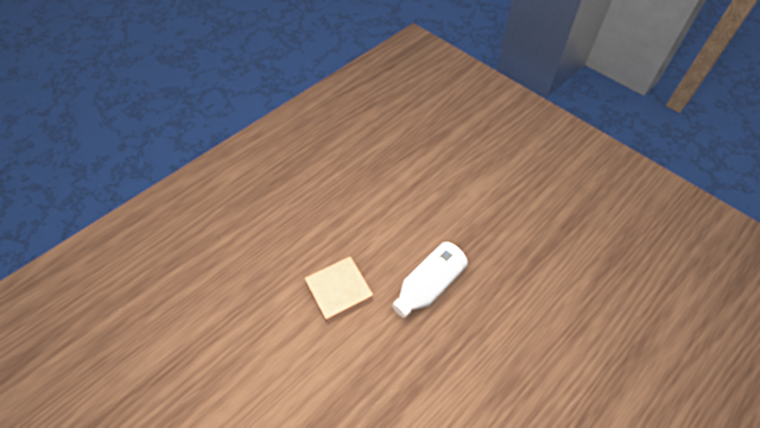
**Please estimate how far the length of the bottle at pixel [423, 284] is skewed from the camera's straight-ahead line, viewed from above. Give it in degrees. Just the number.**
44

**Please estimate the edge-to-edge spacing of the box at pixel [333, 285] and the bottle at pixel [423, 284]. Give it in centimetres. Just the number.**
4

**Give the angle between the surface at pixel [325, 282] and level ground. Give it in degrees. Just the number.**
0

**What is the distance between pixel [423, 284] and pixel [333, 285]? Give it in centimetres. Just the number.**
16

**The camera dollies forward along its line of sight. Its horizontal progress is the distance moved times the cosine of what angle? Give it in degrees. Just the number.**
55

